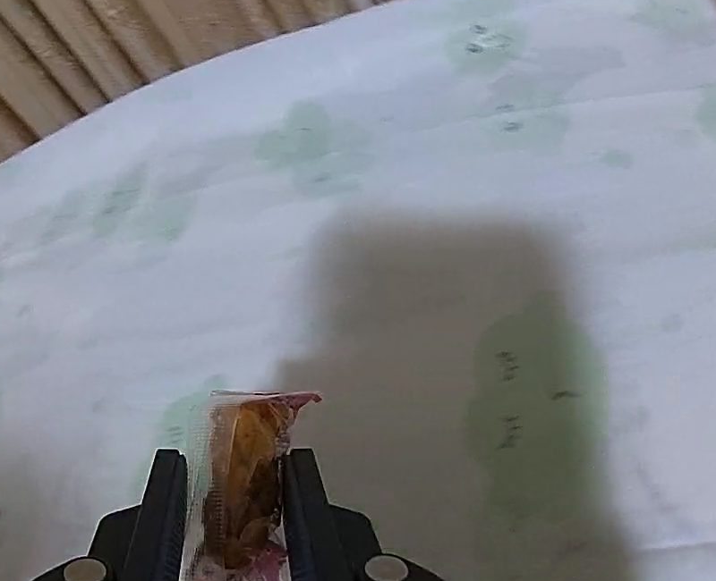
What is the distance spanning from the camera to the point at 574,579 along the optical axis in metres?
0.12

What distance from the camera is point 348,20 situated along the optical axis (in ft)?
0.98

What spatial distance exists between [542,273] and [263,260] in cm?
11.7

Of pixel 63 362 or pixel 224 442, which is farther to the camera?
pixel 63 362

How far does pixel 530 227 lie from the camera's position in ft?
0.64

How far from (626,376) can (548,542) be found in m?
0.05

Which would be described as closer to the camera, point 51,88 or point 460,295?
point 460,295

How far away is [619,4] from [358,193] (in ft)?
0.65

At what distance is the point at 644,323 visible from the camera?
156 mm

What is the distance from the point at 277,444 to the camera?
0.394ft

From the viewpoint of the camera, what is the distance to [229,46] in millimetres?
804

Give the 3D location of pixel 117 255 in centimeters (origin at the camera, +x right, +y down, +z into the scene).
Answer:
(-13.2, -2.1, 28.4)

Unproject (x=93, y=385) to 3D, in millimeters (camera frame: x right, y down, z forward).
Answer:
(-118, 43, 224)

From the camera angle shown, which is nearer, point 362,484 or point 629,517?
point 629,517

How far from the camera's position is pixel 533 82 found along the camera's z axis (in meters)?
0.25

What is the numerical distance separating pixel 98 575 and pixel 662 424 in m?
0.14

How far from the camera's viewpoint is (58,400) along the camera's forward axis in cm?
22.6
